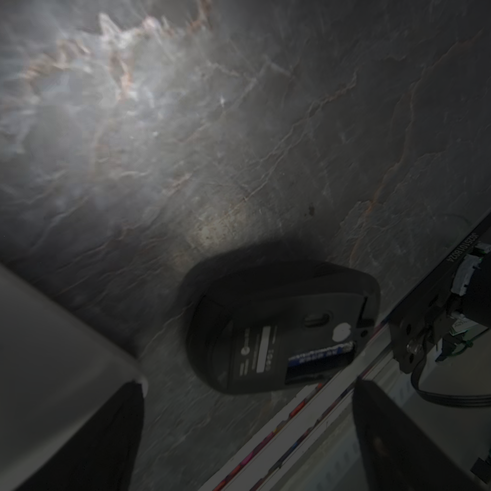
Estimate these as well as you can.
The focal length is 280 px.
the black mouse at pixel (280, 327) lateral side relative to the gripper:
Right.
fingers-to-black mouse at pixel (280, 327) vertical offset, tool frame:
Up by 6 mm.
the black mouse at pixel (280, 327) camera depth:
115 mm.
